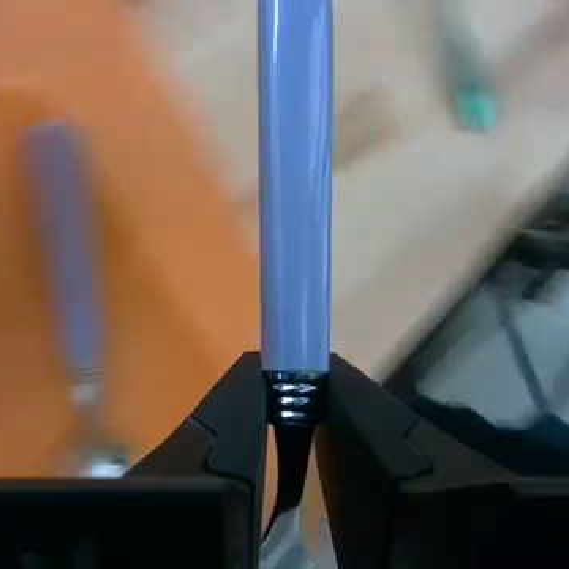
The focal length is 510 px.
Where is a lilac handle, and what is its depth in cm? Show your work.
Position in the image: (294, 315)
Opposite edges: (260, 185), (331, 185)
Size in the image = 331 - 260 = 71 px
Physical size: about 1.2 cm
Depth = focal length * physical size / size in the image = 510 * 1.2 / 71 = 8.6 cm
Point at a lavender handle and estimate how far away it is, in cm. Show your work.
Position in the image: (65, 211)
Opposite edges: (49, 121), (95, 368)
Size in the image = sqrt((95 - 49)^2 + (368 - 121)^2) = 251 px
Physical size: about 9.2 cm
Depth = focal length * physical size / size in the image = 510 * 9.2 / 251 = 18.7 cm
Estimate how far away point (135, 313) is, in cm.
20.6
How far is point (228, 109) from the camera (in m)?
0.220
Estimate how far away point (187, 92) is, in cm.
20.9
